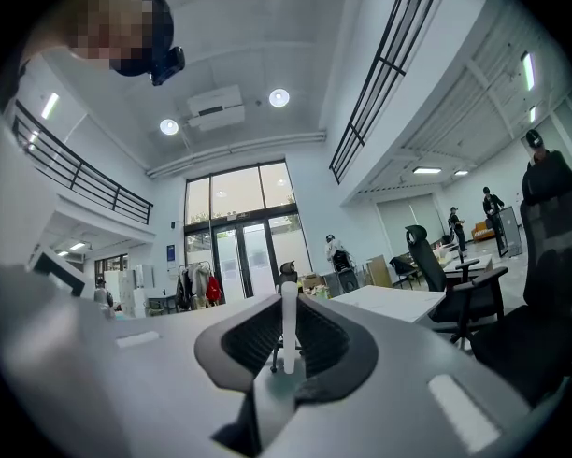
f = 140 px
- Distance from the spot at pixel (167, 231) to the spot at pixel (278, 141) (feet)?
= 14.3
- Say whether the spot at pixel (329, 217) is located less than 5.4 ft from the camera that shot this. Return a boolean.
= False
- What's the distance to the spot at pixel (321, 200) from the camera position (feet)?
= 12.7
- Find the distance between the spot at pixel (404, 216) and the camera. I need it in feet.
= 12.2
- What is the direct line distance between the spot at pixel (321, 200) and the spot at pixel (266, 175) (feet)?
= 6.4
